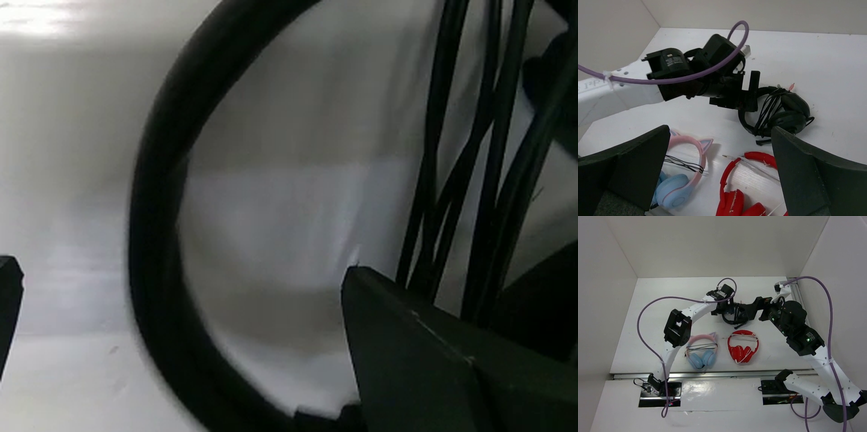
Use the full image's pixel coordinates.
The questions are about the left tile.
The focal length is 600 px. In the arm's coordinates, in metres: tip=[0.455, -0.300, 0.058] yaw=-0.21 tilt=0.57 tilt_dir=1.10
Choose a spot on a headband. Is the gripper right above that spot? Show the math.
Headband: at (157, 217)
Going straight down, the gripper lands at: (177, 270)
Gap right in the picture ~ -0.005 m
Gap up in the picture ~ 0.015 m
Picture right, in the arm's axes = (cos(yaw), sin(yaw)) = (cos(-0.21), sin(-0.21)) = (0.978, -0.208)
Picture up, in the arm's axes = (-sin(yaw), cos(yaw)) = (0.208, 0.978)
Move = gap right * picture right + gap up * picture up = -0.005 * (0.978, -0.208) + 0.015 * (0.208, 0.978) = (-0.002, 0.016) m
Goal = tip + move = (0.455, -0.300) + (-0.002, 0.016) = (0.453, -0.284) m
Length of the move = sqrt((-0.002)**2 + 0.016**2) = 0.016 m
Lined up (within 0.02 m)? 0.016 < 0.02, so yes
